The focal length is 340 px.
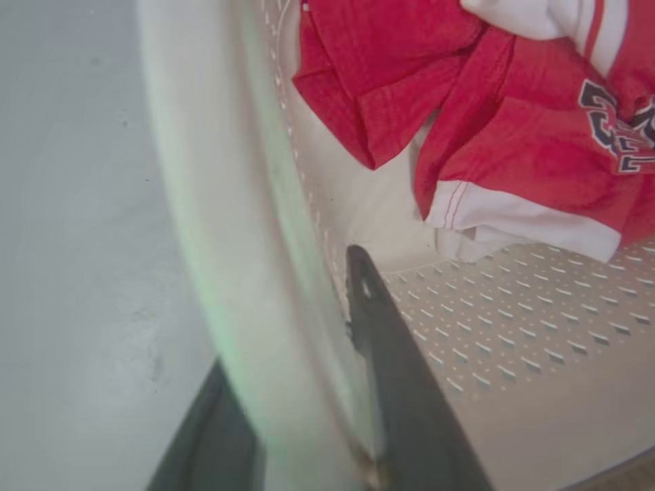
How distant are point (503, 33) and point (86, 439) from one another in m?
0.396

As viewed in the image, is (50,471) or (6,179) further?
(50,471)

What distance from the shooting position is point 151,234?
0.220 metres

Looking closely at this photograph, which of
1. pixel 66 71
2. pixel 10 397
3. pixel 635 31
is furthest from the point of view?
pixel 10 397

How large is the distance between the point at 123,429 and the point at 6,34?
0.272 meters

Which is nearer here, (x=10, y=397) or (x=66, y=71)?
(x=66, y=71)

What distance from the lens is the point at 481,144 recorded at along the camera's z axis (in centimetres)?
18.4

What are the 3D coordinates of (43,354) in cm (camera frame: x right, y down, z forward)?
(-20.7, 8.0, 24.0)

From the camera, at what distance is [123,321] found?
0.238 metres

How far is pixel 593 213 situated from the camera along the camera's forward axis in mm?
184

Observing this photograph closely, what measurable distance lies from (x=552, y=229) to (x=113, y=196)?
0.271 metres

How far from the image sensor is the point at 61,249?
220 millimetres

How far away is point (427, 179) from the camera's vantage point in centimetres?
21.6

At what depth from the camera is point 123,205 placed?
0.215 metres

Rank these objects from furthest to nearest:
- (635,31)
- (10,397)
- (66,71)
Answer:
(10,397), (66,71), (635,31)

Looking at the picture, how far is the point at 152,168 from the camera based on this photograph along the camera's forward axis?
210 mm

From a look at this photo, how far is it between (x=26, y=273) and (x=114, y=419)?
0.127 meters

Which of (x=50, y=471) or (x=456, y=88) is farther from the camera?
(x=50, y=471)

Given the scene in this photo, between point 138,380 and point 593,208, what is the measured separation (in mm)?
321

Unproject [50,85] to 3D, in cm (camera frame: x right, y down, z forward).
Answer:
(-16.2, -9.3, 18.7)

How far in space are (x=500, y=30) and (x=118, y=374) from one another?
333 mm

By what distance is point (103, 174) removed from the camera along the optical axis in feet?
0.682

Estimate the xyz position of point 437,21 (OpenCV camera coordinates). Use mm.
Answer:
(58, -120, 173)
